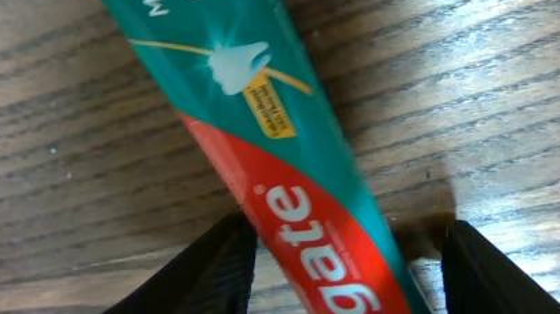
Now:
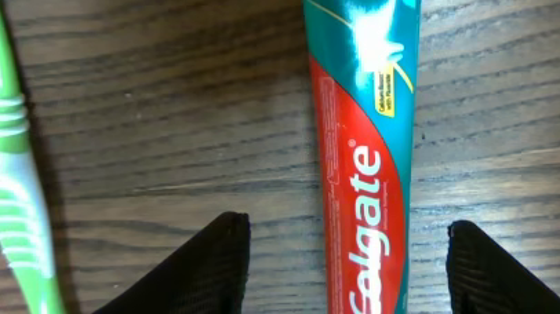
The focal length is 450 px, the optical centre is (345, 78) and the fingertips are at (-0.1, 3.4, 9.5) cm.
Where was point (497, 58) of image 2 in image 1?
[512, 66]
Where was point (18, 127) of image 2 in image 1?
out of view
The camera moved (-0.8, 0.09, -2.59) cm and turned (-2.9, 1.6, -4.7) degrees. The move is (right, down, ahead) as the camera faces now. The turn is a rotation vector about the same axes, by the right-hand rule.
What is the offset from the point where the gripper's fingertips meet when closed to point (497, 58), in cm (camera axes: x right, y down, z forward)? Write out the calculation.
In image 1: (512, 66)
Lens distortion: small
Corrected for the turn = (512, 66) rotated by (2.9, -1.6, 4.7) degrees = (499, 57)
Disparity in x = 499 - 497 = 2 px, too small to triangulate
Depth by eye ≈ 11.9 cm
Right of the camera = (x - centre x) * depth / focal length = (497 - 345) * 11.9 / 450 = 4.0 cm
Down from the camera = (y - centre y) * depth / focal length = (58 - 78) * 11.9 / 450 = -0.5 cm
From the fingertips = (right, down, depth) - fingertips = (4.0, -0.5, 11.9) - (-0.1, 3.4, 9.5) = (4.1, -3.9, 2.4) cm
If I closed now, would that point be between the fingertips? no
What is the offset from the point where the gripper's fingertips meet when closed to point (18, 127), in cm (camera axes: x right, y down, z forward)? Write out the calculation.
In image 1: out of view, so can't triangulate
Depth by eye ≈ 11.5 cm
Right of the camera ≈ -8.5 cm
Down from the camera ≈ 1.3 cm
From the fingertips = (right, down, depth) - fingertips = (-8.5, 1.3, 11.5) - (-0.1, 3.4, 9.5) = (-8.4, -2.1, 2.0) cm
If I closed now, would that point be between the fingertips? no
